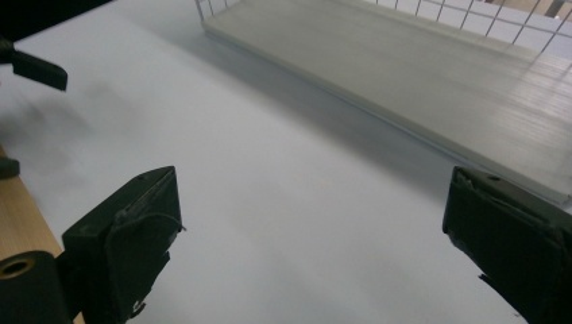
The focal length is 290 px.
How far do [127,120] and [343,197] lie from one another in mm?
218

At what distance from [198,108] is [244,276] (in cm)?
17.0

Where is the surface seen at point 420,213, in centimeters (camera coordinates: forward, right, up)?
(20.2, 9.3, -3.6)

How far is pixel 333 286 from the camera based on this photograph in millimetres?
180

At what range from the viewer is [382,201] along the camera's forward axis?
8.28 inches

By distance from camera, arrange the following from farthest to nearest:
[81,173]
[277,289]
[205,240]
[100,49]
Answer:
[100,49], [81,173], [205,240], [277,289]

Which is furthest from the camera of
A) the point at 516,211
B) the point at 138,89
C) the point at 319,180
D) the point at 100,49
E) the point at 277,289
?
the point at 100,49

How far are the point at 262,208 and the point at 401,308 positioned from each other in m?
0.109

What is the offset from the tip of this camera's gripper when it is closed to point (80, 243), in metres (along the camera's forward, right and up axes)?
(-0.055, -0.050, -0.010)

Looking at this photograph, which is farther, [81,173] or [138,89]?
[138,89]

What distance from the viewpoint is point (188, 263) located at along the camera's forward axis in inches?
7.74

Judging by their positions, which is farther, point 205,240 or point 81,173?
point 81,173

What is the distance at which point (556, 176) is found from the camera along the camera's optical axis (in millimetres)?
194

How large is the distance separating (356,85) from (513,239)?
215 millimetres

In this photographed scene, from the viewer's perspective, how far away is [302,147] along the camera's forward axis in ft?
0.807

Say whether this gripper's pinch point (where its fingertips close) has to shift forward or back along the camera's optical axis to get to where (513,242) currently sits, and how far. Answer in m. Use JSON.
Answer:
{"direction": "back", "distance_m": 0.045}

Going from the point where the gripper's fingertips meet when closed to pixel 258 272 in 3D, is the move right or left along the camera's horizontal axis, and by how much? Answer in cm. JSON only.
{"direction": "left", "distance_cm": 2.6}

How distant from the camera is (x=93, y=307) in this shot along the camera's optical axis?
6.2 centimetres

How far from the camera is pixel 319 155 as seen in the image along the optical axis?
0.239m

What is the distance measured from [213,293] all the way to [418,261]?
0.131 m

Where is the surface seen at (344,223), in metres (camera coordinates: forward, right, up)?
(0.203, 0.041, -0.043)

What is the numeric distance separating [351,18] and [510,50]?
0.531 feet

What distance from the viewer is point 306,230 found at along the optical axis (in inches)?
8.00

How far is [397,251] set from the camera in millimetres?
189

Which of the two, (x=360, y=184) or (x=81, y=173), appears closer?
(x=360, y=184)

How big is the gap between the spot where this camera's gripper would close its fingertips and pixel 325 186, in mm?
112

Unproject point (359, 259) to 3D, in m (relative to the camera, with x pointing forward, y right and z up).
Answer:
(0.188, 0.048, -0.063)
